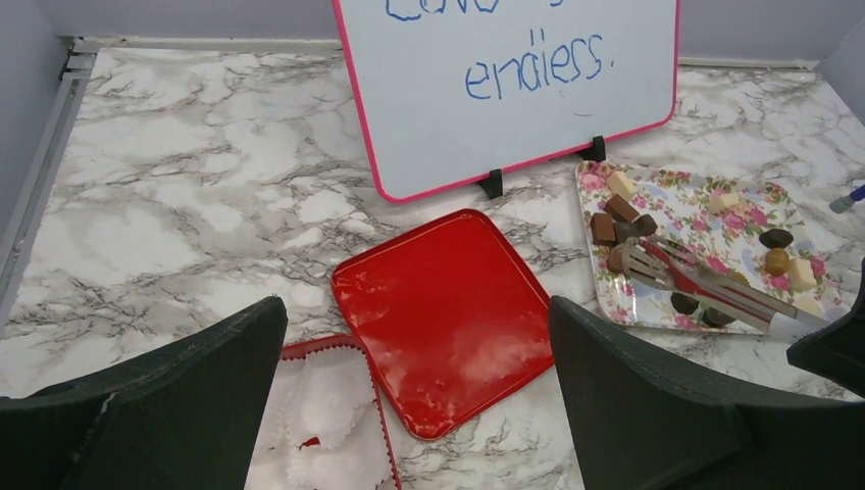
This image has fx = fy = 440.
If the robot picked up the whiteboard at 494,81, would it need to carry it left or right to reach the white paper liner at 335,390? left
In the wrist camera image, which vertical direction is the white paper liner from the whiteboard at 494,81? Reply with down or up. down
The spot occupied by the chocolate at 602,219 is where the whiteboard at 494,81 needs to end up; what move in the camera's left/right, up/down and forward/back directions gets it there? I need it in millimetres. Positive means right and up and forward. 127, -143, 35
